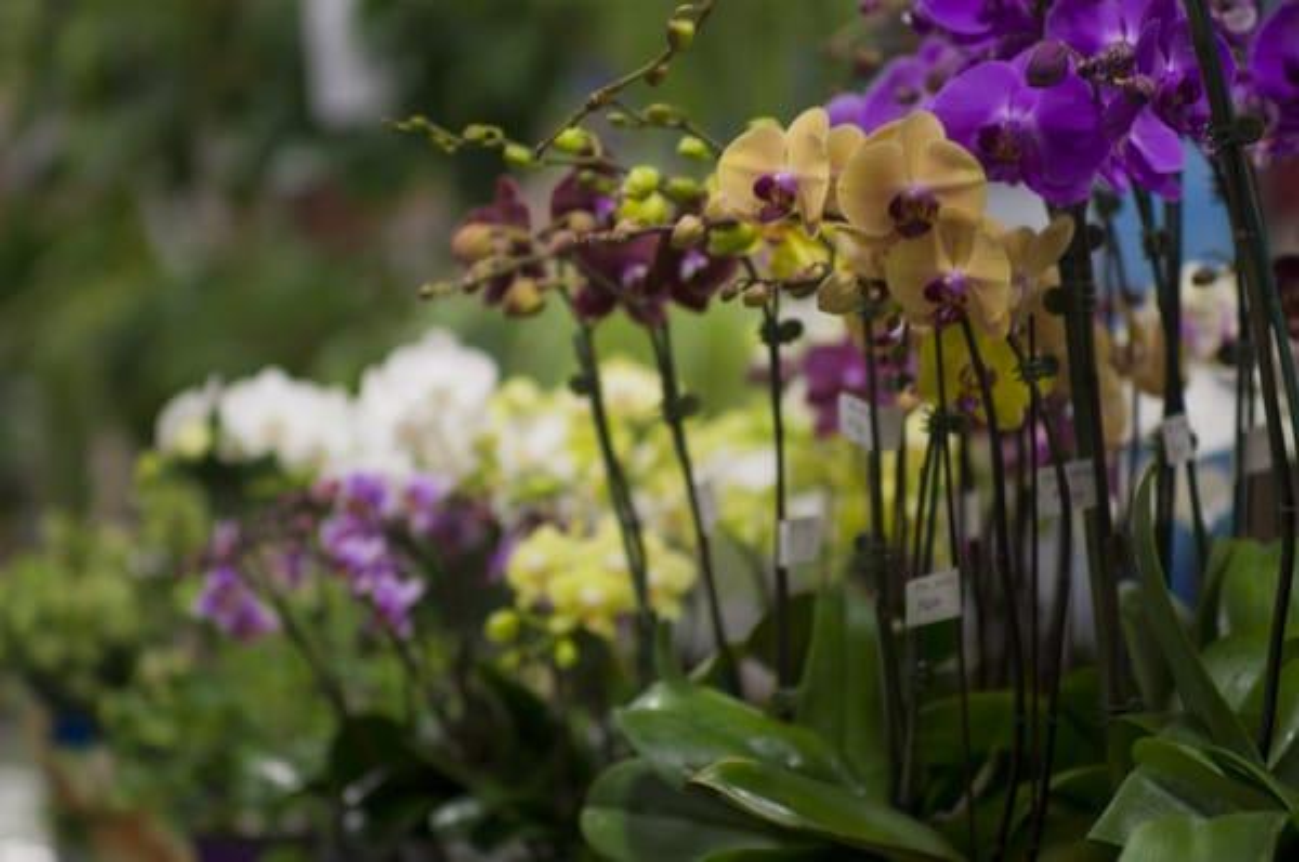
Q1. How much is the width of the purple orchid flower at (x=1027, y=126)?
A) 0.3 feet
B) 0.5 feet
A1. A

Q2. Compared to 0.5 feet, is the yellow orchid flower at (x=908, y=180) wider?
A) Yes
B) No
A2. B

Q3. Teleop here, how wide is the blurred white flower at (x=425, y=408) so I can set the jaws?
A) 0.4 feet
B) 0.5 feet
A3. A

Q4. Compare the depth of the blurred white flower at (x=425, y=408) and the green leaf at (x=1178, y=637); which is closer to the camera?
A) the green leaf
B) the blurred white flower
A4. A

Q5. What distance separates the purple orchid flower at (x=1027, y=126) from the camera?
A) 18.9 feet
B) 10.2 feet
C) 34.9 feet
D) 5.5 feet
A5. D

